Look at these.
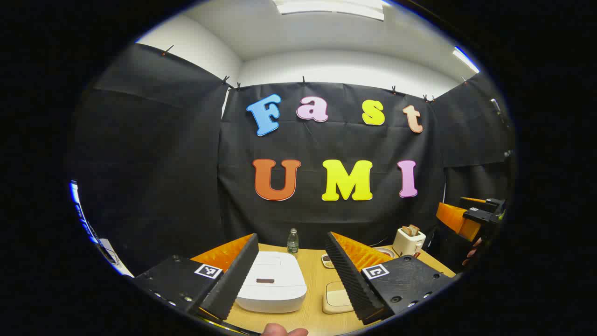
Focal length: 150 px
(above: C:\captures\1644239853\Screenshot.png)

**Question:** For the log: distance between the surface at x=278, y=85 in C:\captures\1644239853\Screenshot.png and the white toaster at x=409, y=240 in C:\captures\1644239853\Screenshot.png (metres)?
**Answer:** 1.533 m

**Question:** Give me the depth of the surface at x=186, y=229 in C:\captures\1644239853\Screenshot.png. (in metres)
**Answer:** 0.674 m

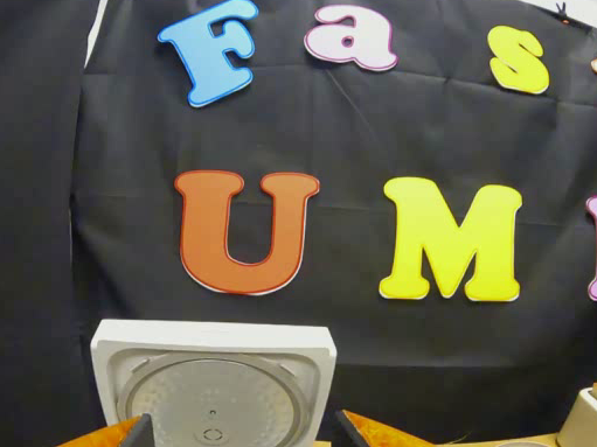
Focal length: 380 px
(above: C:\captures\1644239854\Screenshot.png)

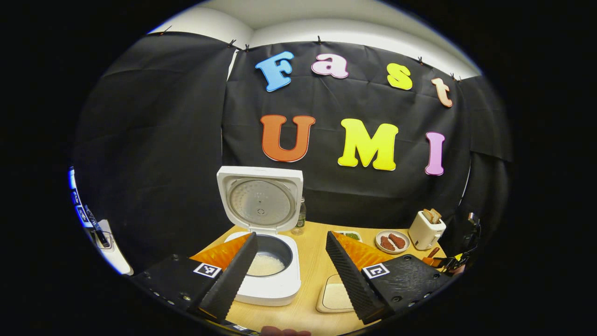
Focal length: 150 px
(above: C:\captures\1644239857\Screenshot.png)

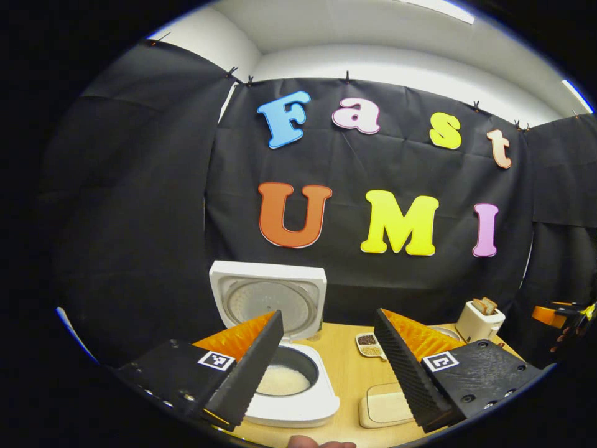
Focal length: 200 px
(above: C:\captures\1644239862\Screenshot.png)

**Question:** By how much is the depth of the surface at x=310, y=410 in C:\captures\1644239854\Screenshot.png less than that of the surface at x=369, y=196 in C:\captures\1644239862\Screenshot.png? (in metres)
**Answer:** 0.455 m

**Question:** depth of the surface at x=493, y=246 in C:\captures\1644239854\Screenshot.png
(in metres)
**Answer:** 0.802 m

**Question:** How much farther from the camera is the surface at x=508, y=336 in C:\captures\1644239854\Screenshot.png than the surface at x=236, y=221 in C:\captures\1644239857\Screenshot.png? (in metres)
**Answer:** 0.303 m

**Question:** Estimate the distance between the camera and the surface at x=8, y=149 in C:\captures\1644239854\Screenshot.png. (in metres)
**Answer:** 0.617 m

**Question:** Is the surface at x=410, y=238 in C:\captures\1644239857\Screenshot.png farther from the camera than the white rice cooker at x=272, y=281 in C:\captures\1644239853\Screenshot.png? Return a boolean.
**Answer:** true

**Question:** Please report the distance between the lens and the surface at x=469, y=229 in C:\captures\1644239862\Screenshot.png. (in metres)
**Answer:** 0.661 m

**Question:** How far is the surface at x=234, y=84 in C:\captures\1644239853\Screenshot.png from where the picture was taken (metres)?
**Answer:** 1.210 m

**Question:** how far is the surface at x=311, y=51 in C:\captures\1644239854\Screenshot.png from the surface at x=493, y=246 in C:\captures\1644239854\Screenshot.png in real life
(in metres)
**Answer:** 0.696 m

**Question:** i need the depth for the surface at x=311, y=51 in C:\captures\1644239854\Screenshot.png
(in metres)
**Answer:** 0.863 m

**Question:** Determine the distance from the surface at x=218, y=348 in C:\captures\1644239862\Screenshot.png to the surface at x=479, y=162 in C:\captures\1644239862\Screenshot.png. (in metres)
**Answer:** 1.157 m

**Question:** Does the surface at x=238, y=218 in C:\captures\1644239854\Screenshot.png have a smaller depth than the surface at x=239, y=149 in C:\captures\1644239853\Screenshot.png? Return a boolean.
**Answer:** true

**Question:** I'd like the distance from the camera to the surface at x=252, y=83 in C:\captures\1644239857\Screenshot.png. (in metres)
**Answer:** 0.834 m

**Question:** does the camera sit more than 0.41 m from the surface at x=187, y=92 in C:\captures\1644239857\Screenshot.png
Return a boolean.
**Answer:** true

